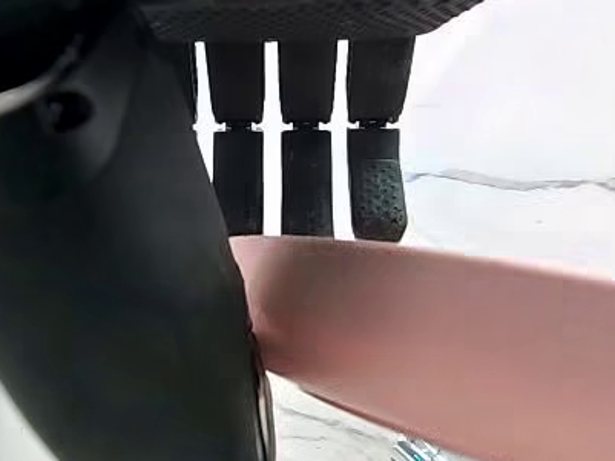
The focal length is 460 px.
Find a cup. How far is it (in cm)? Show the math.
Pixel: (514, 354)
Edge pixels: (481, 460), (518, 266)
Size in pixels = √((518 − 481)² + (460 − 266)²) = 197 px
Physical size ≈ 2.8 cm
Distance from the camera = focal length × physical size ÷ size in pixels = 460 × 2.8 ÷ 197 = 6.5 cm
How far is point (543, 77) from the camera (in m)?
0.477
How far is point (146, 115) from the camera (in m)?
0.053
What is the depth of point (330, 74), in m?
0.126
